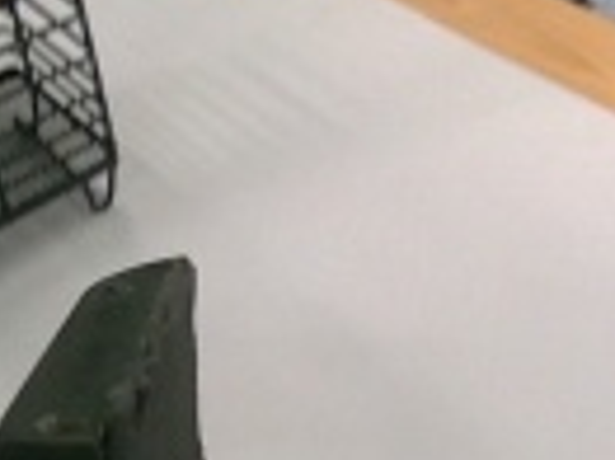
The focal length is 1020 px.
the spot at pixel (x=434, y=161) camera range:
16 inches.
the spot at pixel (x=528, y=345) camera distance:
13 inches.
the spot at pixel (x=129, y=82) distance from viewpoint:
18 inches.
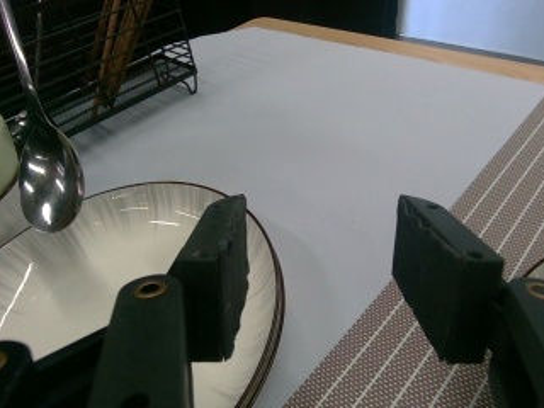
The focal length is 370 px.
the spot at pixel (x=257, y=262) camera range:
8 inches.
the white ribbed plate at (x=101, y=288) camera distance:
9 inches.
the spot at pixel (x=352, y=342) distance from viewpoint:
7 inches.
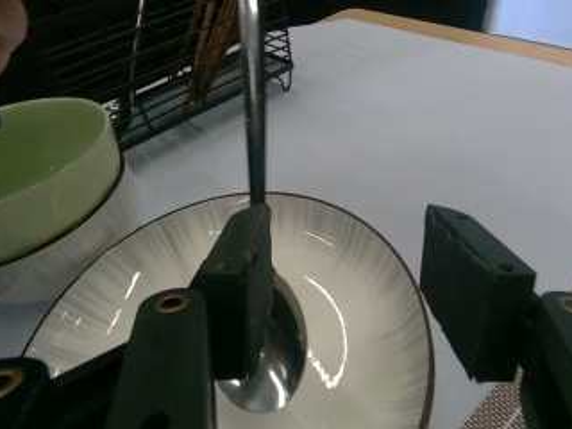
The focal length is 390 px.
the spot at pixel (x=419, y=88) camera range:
14 inches.
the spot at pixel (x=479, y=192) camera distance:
10 inches.
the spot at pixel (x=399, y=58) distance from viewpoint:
17 inches.
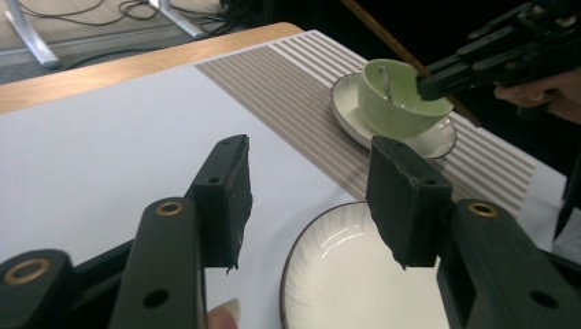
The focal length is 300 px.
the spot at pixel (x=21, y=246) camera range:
9 inches.
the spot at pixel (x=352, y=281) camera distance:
10 inches.
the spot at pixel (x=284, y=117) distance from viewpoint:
16 inches.
